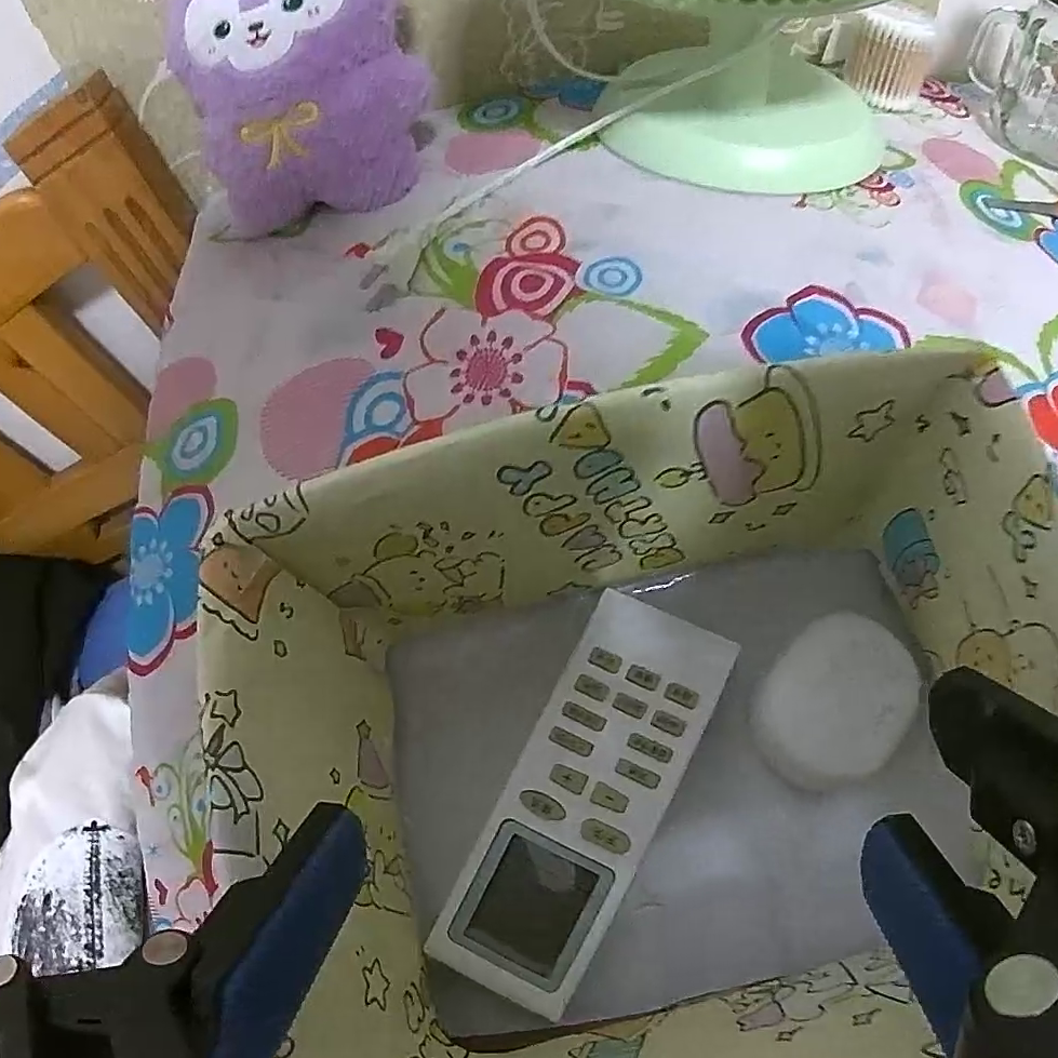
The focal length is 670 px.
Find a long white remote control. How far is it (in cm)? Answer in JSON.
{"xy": [545, 881], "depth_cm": 17.2}
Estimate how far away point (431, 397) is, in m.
0.26
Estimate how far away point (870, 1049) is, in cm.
10.6
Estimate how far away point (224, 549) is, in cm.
13.0
